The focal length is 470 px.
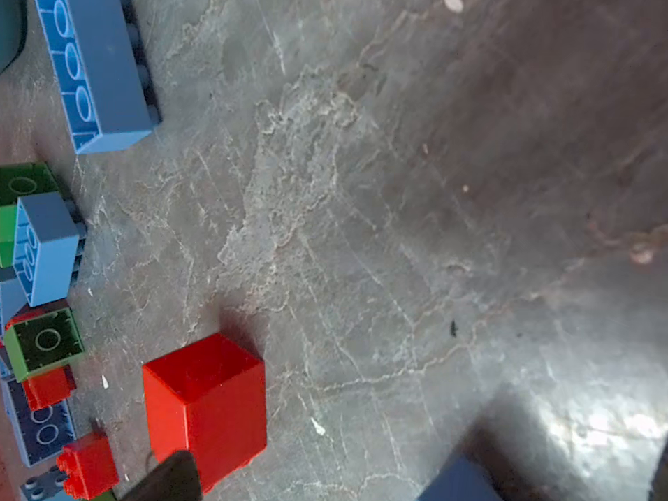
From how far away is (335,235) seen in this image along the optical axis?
147 millimetres

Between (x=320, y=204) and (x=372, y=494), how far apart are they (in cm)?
9.2

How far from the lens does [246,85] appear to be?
0.162 metres

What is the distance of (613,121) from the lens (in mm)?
80

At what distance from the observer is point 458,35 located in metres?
0.100

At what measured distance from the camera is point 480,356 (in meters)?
0.117

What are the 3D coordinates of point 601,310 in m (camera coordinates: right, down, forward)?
(0.056, 0.012, 0.091)

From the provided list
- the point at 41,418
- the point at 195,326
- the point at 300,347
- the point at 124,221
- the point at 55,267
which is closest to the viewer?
the point at 300,347

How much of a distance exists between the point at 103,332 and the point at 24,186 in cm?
9.4

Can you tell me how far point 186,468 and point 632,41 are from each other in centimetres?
11.4

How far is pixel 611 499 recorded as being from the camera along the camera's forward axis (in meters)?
0.099

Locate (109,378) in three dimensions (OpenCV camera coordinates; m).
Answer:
(-0.137, 0.074, 0.338)

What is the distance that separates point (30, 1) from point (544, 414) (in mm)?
331

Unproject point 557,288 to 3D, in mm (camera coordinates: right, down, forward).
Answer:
(49, 8, 97)

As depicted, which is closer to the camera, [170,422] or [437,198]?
[437,198]

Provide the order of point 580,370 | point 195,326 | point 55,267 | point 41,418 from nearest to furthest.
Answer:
point 580,370, point 195,326, point 55,267, point 41,418

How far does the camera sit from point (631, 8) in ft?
0.240

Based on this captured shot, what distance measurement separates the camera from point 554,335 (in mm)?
100

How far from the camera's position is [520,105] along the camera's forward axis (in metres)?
0.093

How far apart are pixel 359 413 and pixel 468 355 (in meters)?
0.052

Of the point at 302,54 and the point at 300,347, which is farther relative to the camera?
the point at 300,347

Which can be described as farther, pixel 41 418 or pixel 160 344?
pixel 41 418

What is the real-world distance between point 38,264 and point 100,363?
0.247ft
